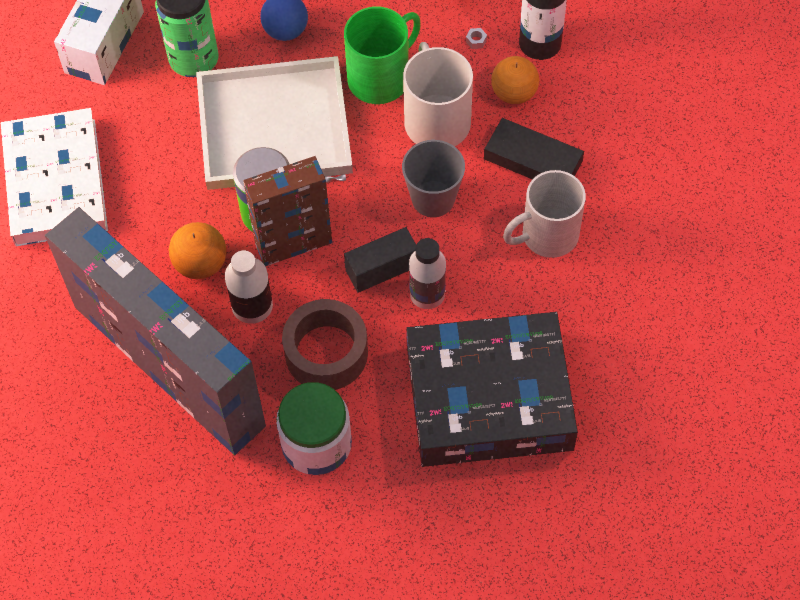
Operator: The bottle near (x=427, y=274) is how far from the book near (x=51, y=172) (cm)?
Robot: 54
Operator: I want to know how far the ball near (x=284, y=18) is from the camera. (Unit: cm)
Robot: 228
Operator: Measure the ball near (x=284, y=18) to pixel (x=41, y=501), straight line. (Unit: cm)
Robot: 74
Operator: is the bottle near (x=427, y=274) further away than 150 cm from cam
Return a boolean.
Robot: True
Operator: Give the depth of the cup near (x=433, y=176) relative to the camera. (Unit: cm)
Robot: 222
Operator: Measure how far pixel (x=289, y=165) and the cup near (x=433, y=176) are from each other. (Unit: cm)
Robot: 25
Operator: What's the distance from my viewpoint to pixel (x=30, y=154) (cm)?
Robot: 222
